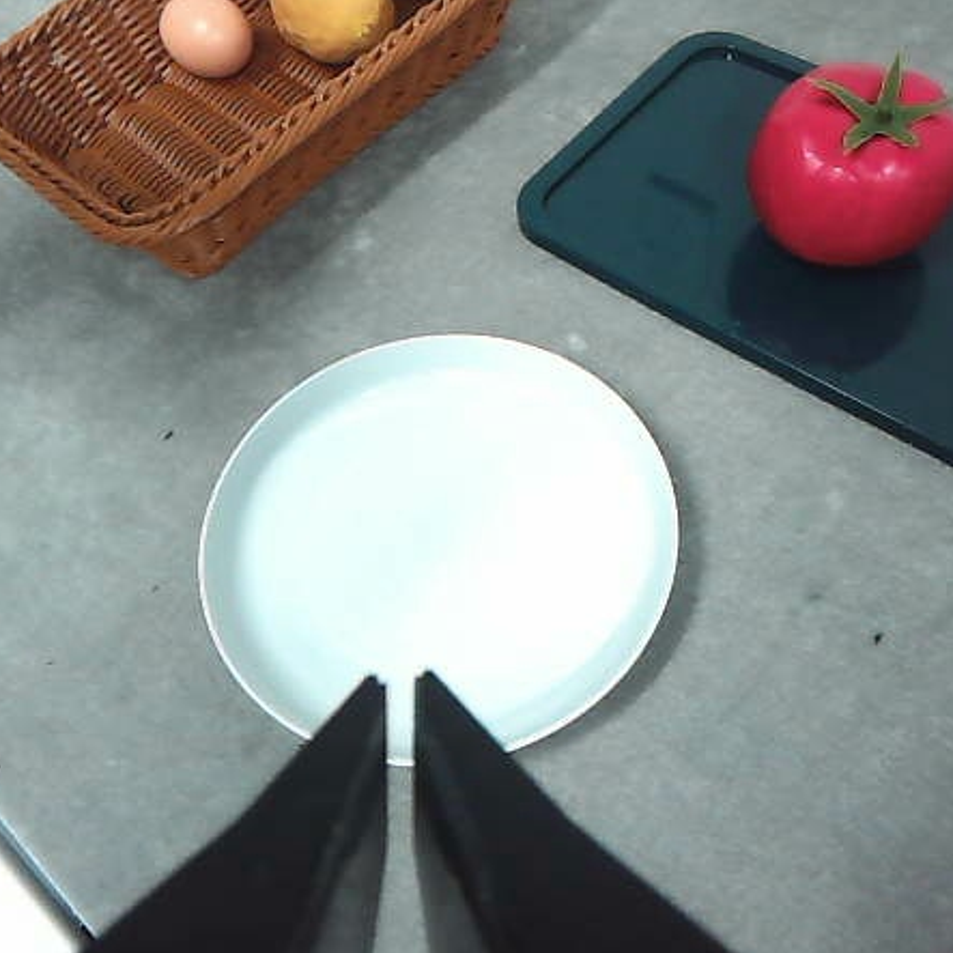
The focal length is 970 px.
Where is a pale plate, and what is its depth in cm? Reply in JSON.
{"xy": [452, 506], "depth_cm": 39.3}
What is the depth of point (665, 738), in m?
0.335
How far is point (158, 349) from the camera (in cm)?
47.3
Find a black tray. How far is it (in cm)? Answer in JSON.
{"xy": [941, 345], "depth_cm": 38.8}
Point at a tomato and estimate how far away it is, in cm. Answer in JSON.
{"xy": [859, 164], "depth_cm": 36.7}
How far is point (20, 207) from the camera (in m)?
0.547
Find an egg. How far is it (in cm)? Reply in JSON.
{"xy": [203, 29], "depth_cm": 52.0}
